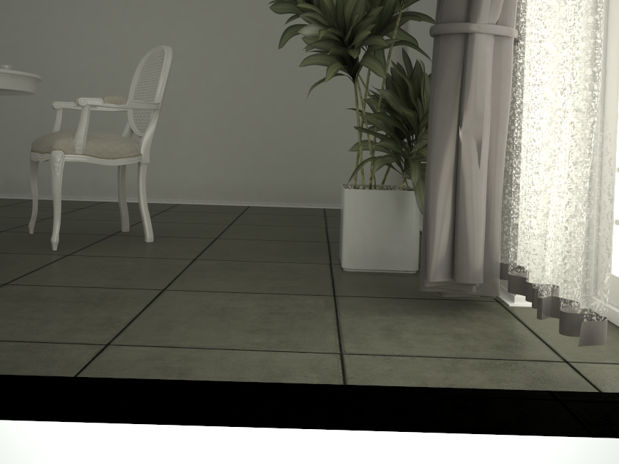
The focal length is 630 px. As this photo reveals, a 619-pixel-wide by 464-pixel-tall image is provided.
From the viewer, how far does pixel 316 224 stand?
423 cm

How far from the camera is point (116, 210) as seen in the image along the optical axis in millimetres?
4632

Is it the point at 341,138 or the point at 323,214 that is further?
the point at 341,138

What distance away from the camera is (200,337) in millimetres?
1790

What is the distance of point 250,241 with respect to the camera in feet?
11.3

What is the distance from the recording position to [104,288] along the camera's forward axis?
7.56 ft

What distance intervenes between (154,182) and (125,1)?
152 centimetres

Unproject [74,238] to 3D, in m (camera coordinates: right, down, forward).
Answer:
(-1.25, 0.03, 3.36)

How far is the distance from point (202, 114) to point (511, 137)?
3473 millimetres

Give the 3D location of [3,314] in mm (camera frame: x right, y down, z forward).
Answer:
(-931, 250, 1940)

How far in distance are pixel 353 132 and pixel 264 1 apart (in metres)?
1.30

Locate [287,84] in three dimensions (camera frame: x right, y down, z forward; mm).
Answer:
(-179, -1215, 5100)

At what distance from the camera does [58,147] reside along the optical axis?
115 inches

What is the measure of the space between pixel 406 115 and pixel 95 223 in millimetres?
2254

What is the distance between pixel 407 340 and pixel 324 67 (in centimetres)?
365

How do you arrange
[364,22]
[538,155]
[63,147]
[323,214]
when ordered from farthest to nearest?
1. [323,214]
2. [63,147]
3. [364,22]
4. [538,155]

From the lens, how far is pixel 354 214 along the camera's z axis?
2.70 m

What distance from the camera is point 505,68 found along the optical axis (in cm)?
203

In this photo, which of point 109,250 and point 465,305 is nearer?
point 465,305

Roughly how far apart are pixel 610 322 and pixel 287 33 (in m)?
1.73

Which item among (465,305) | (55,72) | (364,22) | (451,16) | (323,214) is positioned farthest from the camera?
(55,72)

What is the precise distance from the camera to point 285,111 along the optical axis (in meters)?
5.13

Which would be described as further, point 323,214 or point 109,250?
point 323,214
